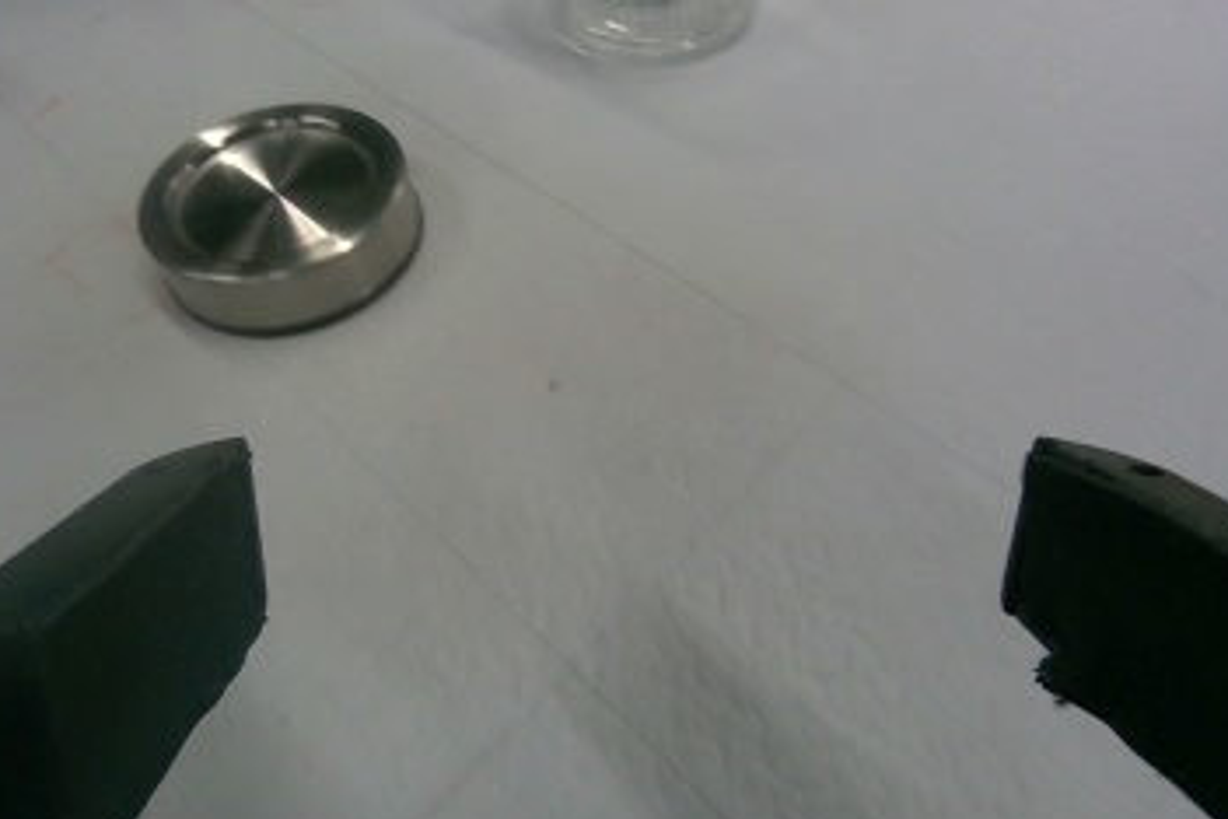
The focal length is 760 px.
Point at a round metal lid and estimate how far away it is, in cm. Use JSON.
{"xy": [281, 211], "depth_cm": 20.1}
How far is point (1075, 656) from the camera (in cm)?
7.9
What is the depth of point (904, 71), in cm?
25.3
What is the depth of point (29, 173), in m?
0.242
